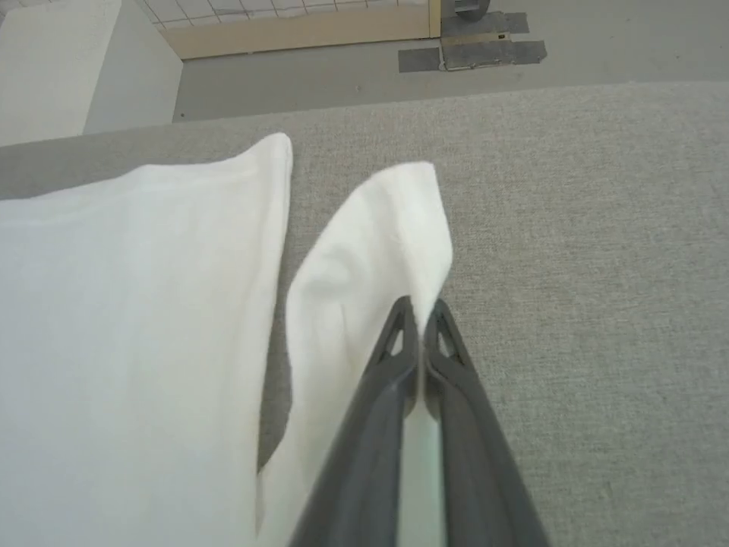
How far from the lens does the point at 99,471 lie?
0.145 m

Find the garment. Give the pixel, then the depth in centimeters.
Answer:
(73, 305), 17.2 centimeters

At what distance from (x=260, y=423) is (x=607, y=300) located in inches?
5.54

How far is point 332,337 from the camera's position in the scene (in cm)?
14.2

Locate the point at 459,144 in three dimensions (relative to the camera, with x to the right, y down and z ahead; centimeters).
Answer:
(4.6, -6.2, 17.8)

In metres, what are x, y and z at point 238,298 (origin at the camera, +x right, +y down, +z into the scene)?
(-0.051, 0.011, 0.160)

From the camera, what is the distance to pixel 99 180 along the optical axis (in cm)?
20.5

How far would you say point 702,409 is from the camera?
119 millimetres

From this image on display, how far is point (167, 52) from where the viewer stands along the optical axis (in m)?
0.691

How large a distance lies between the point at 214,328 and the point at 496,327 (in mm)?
112

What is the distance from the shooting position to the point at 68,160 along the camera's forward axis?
21.7 cm

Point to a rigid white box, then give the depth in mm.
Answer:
[35, 76], 572 mm

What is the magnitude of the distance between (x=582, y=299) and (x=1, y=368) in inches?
9.48

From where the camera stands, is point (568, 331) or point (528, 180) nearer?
point (568, 331)

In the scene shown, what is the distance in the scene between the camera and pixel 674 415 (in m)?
0.120

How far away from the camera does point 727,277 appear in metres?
0.133

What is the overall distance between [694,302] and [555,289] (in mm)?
55

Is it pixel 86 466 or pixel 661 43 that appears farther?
pixel 661 43

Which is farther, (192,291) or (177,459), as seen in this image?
(192,291)
